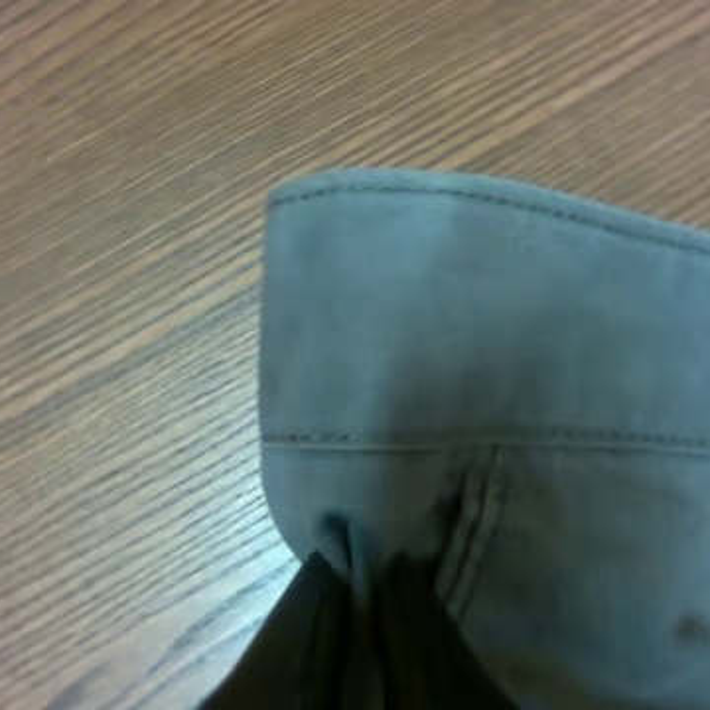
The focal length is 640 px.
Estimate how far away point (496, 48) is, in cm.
23.8
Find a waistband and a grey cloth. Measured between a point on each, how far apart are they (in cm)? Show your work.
Waistband: at (496, 312), depth ≈ 21.1 cm
Grey cloth: at (610, 407), depth ≈ 20.1 cm
Gap in the image plane ≈ 4.6 cm
Depth gap = 21.1 − 20.1 = 1.0 cm
Straight-line distance = √(gap in the image plane² + depth gap²) = √(4.6² + 1.0²) = 4.7 cm
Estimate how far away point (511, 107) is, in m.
0.232
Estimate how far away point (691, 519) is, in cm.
19.9
